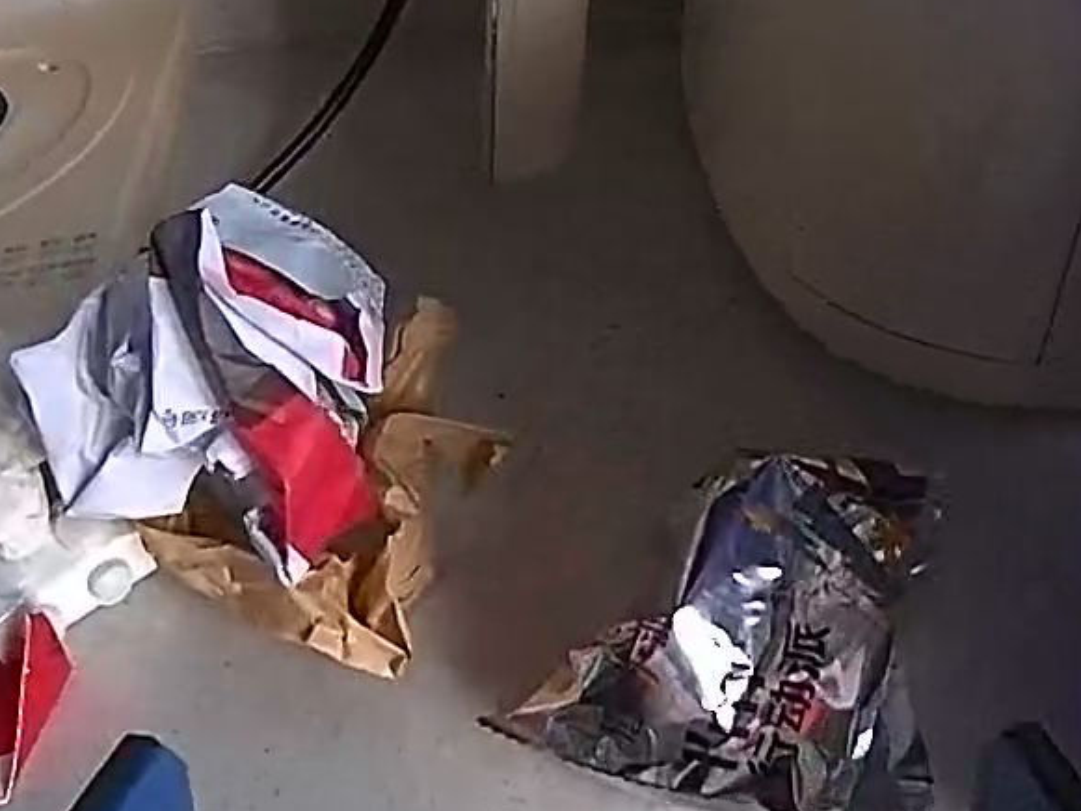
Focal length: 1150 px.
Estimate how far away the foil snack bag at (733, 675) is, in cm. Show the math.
Real span ≈ 6.2 cm
Endpoints: (701, 796), (792, 455)
Span in the image = sqrt((792 - 701)^2 + (796 - 455)^2) = 353 px
Depth = focal length * real span / span in the image = 1150 * 6.2 / 353 = 20.2 cm
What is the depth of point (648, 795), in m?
0.207
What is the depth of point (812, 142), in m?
0.242
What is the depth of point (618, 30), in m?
0.404
